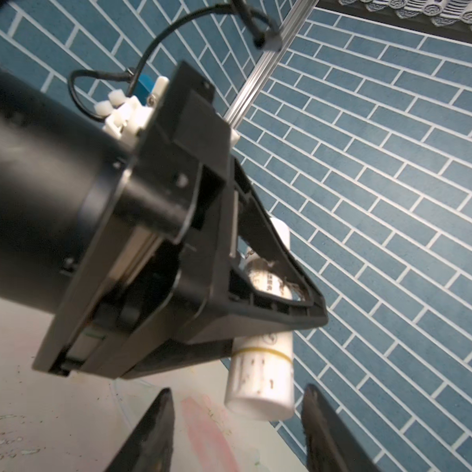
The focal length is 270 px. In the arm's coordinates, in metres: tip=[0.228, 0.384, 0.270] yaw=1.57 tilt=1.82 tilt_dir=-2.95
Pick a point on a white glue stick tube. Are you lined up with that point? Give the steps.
White glue stick tube: pixel (262, 380)
Where the gripper would land if it went straight down: (231, 399)
Gap right in the image ≈ 0.006 m
Gap up in the image ≈ 0.002 m
Image right, in the arm's axes = (cos(yaw), sin(yaw)) = (cos(1.57), sin(1.57)) = (0.001, 1.000)
Image up, in the arm's axes = (-sin(yaw), cos(yaw)) = (-1.000, 0.001)
Move = gap right · image right + gap up · image up = 0.006 · (0.001, 1.000) + 0.002 · (-1.000, 0.001) = (-0.002, 0.006) m
Goal = tip + move = (0.228, 0.384) + (-0.002, 0.006) = (0.226, 0.390) m
Length of the move = √((-0.002)² + 0.006²) = 0.006 m
Lined up (within 0.02 m)? 0.006 < 0.02, so yes
